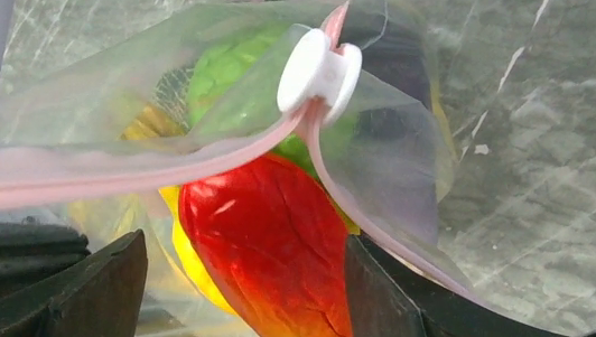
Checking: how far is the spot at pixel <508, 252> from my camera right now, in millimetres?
302mm.
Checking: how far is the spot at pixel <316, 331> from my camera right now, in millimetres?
175mm.
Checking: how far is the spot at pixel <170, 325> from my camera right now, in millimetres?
437mm.
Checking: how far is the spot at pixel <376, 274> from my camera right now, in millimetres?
108mm.
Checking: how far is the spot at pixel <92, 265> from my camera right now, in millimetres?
109mm.
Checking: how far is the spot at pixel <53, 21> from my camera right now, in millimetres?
496mm.
